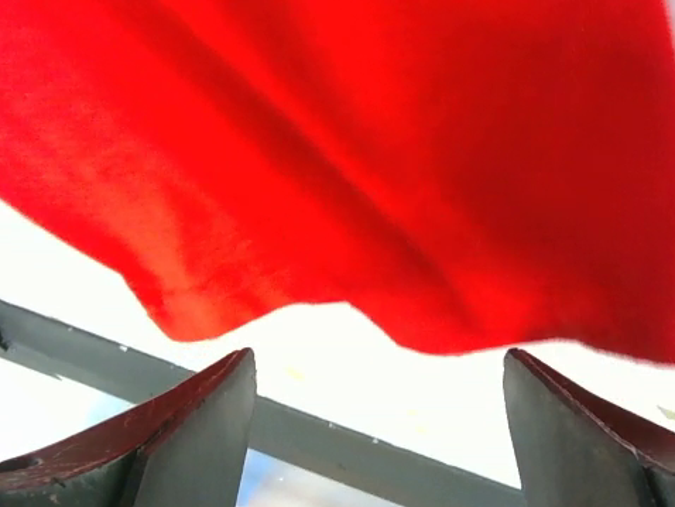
the point at (482, 444)/the red hem @ (346, 130) farther from lens = the point at (482, 444)
more remote of the point at (136, 225) and the point at (579, 496) = the point at (136, 225)
the point at (599, 304) depth from viewpoint = 12.1 centimetres
lens-to-point at (390, 247) distance = 14.7 centimetres
depth reading for the point at (629, 465) = 6.9 centimetres
the point at (307, 280) observed depth = 17.8 centimetres
